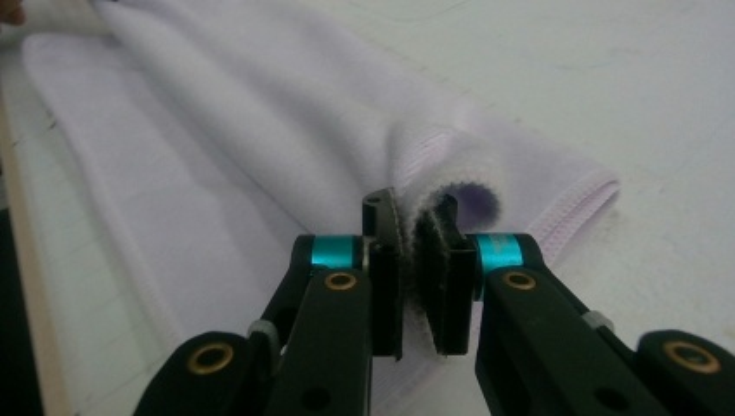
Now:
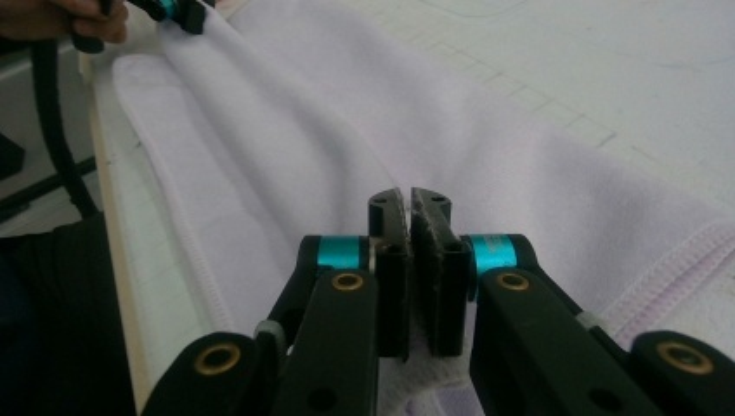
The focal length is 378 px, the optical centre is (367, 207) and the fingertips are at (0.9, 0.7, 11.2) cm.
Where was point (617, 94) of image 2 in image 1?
[522, 88]
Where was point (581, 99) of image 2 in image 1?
[492, 91]
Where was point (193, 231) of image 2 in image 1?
[115, 204]
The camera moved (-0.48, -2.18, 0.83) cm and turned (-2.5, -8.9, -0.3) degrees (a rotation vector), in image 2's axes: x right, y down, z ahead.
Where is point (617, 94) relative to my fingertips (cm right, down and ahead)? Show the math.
Same point in image 1: (522, 88)
Lens distortion: small
Corrected for the turn = (522, 88) rotated by (2.5, 8.9, 0.3) degrees = (600, 60)
Disparity in y = 60 − 94 = -34 px
Pixels from centre = 60 − 207 = -147 px
Depth = (focal length × move down − pixels from centre × move ahead) ÷ disparity = (378 × (-2.18) − (-147) × 0.83) ÷ (-34) = (-824.04 − (-122.01)) ÷ (-34) = -702.03 ÷ (-34) = 20.6 cm
Right of the camera ≈ 13.8 cm
Down from the camera ≈ -6.2 cm
From the fingertips = (right, down, depth) − fingertips = (13.8, -6.2, 20.6) − (0.9, 0.7, 11.2) = (12.9, -6.9, 9.4) cm
Between the fingers? no
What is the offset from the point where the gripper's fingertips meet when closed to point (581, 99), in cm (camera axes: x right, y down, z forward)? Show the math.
Same point in image 1: (492, 91)
Lens distortion: small
Corrected for the turn = (492, 91) rotated by (2.5, 8.9, 0.3) degrees = (565, 65)
Disparity in y = 65 − 99 = -34 px
Pixels from centre = 65 − 207 = -142 px
Depth = (focal length × move down − pixels from centre × move ahead) ÷ disparity = (378 × (-2.18) − (-142) × 0.83) ÷ (-34) = (-824.04 − (-117.86)) ÷ (-34) = -706.18 ÷ (-34) = 20.8 cm
Right of the camera = (x − centre x) × depth ÷ focal length = (581 − 367) × 20.8 ÷ 378 = 11.8 cm
Down from the camera = (y − centre y) × depth ÷ focal length = (99 − 207) × 20.8 ÷ 378 = -5.9 cm
From the fingertips = (right, down, depth) − fingertips = (11.8, -5.9, 20.8) − (0.9, 0.7, 11.2) = (10.9, -6.6, 9.6) cm
Between the fingers? no
